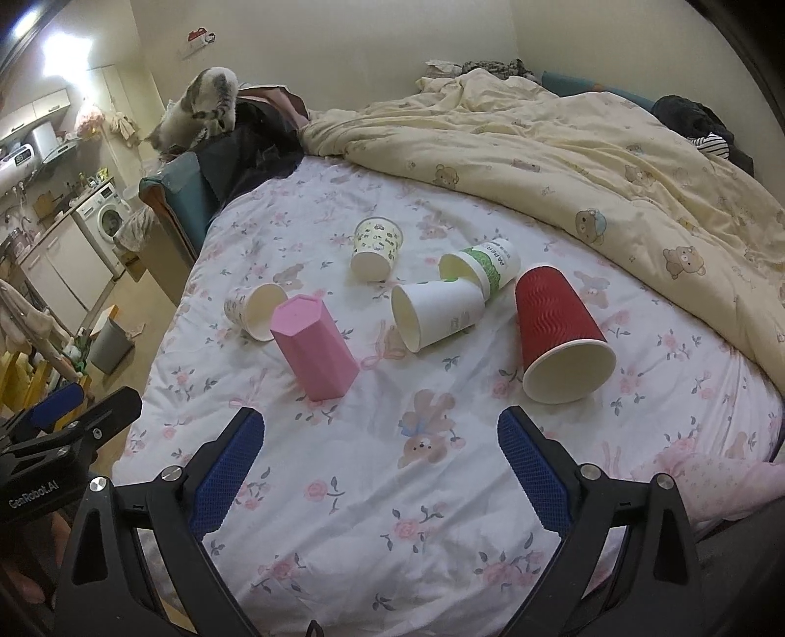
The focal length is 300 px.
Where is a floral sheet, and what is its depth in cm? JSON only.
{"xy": [363, 529], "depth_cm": 19.8}
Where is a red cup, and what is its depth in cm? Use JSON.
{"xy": [568, 356], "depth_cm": 20.6}
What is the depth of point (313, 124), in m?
0.873
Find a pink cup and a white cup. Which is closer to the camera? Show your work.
Pink cup: pixel (309, 339), depth ≈ 25.1 cm
White cup: pixel (431, 310), depth ≈ 28.0 cm
Comparison: 25.1 < 28.0
Closer to the camera: pink cup
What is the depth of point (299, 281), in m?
0.441
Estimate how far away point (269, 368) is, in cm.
33.9
